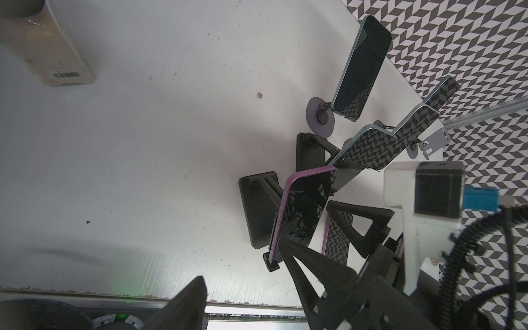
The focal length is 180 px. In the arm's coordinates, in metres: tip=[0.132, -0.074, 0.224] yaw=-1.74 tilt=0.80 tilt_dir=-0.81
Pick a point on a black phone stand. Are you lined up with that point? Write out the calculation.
Black phone stand: at (257, 211)
Going straight down, the gripper lands at: (206, 236)
Error right in the picture ≈ 0.079 m
Error up in the picture ≈ 0.034 m
Picture right, in the arm's axes = (cos(yaw), sin(yaw)) = (cos(-1.74), sin(-1.74)) = (-0.168, -0.986)
Picture up, in the arm's axes = (-sin(yaw), cos(yaw)) = (0.986, -0.168)
Move = error right × picture right + error up × picture up = 0.079 × (-0.168, -0.986) + 0.034 × (0.986, -0.168) = (0.020, -0.084) m
Target = tip + move = (0.132, -0.074) + (0.020, -0.084) = (0.152, -0.158) m
Length of the move = √(0.020² + (-0.084)²) = 0.086 m
Lined up (within 0.02 m)? 0.086 ≥ 0.02, so no
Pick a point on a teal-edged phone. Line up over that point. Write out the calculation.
Teal-edged phone: at (368, 148)
Going straight down, the gripper lands at: (206, 236)
Error right in the picture ≈ 0.196 m
Error up in the picture ≈ 0.120 m
Picture right, in the arm's axes = (cos(yaw), sin(yaw)) = (cos(-1.74), sin(-1.74)) = (-0.168, -0.986)
Picture up, in the arm's axes = (-sin(yaw), cos(yaw)) = (0.986, -0.168)
Move = error right × picture right + error up × picture up = 0.196 × (-0.168, -0.986) + 0.120 × (0.986, -0.168) = (0.085, -0.213) m
Target = tip + move = (0.132, -0.074) + (0.085, -0.213) = (0.217, -0.287) m
Length of the move = √(0.085² + (-0.213)²) = 0.229 m
Lined up before the move (within 0.02 m)? 0.229 ≥ 0.02, so no
